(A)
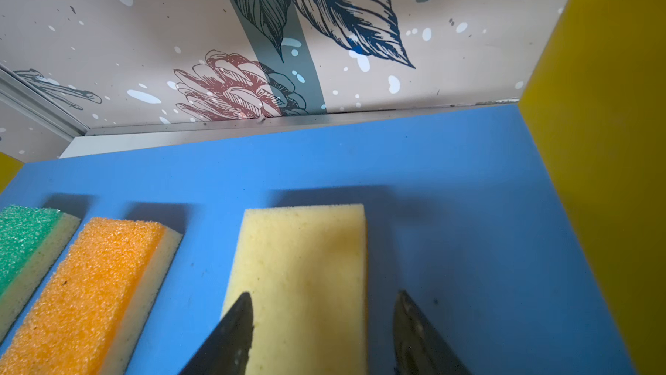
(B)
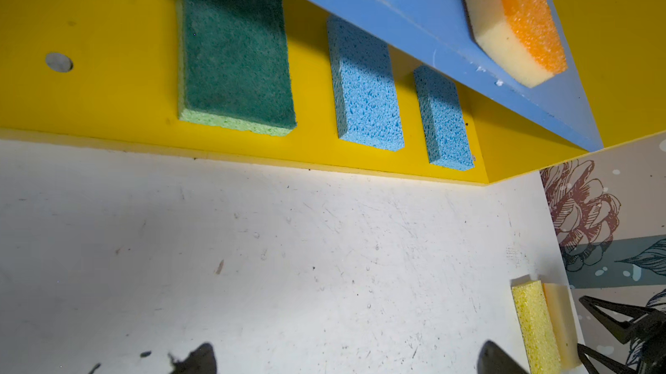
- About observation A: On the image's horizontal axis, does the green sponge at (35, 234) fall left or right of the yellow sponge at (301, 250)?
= left
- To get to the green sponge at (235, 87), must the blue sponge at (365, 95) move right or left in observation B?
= left
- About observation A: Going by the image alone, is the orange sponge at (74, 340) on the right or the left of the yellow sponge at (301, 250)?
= left
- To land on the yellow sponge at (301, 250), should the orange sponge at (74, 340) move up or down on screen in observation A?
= up
